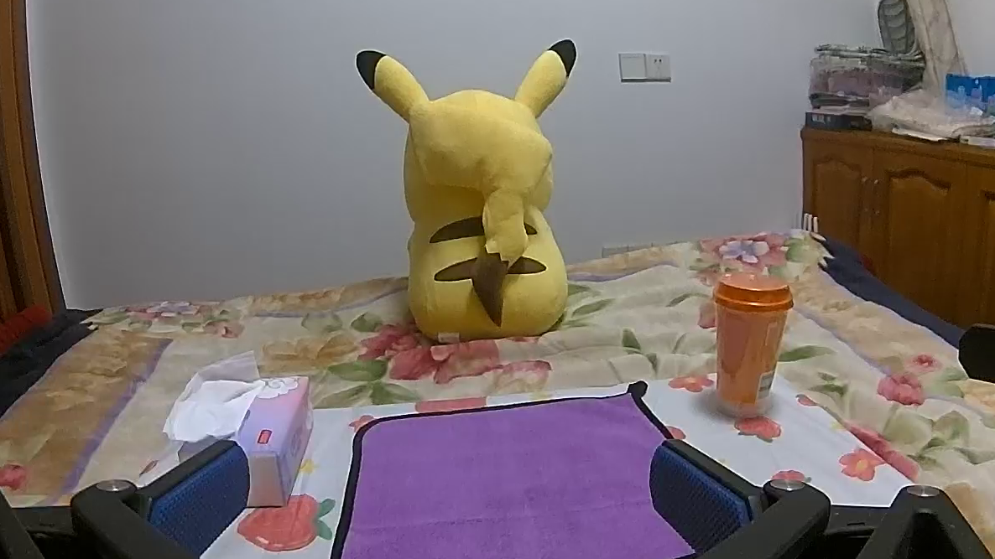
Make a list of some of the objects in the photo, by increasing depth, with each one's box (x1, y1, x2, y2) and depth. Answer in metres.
1. tissue box: [233, 377, 313, 507]; 0.511 m
2. orange plastic cup: [715, 272, 793, 417]; 0.545 m
3. yellow Pikachu plush toy: [357, 40, 576, 341]; 0.840 m
4. white light switch: [618, 53, 648, 81]; 1.816 m
5. white light switch: [645, 54, 671, 82]; 1.817 m

